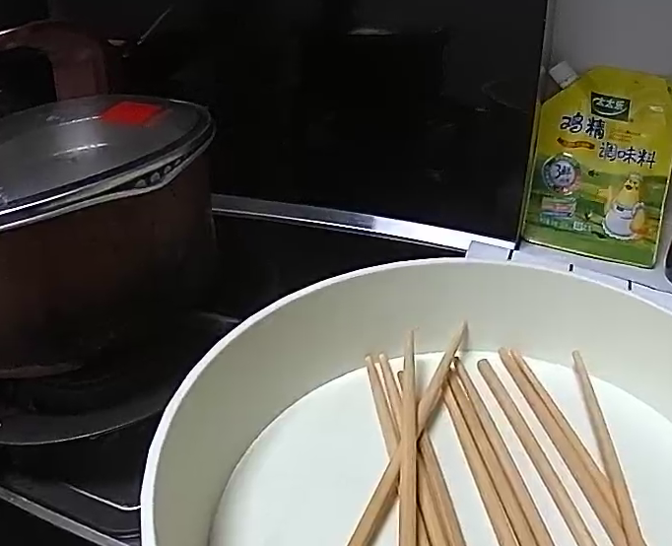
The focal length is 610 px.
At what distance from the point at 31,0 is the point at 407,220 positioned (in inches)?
19.26

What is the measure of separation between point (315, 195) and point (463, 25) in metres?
0.213

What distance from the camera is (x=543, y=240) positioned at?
0.527 meters

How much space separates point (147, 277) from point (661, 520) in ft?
0.909

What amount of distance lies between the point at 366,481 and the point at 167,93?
1.507 feet

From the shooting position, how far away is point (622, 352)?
0.311m

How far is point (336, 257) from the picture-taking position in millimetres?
520

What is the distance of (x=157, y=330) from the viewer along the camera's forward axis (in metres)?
0.305

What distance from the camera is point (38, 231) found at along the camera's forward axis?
0.799 ft

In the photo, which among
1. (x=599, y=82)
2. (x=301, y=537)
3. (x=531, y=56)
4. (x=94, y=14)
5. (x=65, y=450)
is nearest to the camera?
(x=301, y=537)

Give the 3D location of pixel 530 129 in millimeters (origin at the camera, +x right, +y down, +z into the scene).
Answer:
(151, -122, 462)

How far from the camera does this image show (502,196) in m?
0.499

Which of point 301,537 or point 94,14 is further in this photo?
point 94,14

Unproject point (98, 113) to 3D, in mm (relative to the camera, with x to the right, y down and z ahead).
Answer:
(-122, -90, 294)

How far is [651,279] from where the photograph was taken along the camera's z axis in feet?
1.600

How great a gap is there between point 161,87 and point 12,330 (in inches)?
14.85

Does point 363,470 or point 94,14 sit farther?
point 94,14

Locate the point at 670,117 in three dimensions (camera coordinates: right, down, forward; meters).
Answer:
(0.286, -0.156, 0.467)

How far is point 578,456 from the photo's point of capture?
0.270 meters

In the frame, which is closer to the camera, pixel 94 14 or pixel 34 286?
pixel 34 286

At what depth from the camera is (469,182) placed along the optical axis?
1.657 ft

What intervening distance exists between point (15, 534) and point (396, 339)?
0.778 ft

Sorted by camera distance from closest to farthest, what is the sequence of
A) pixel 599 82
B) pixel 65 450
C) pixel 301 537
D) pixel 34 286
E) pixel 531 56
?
pixel 301 537 < pixel 34 286 < pixel 65 450 < pixel 531 56 < pixel 599 82
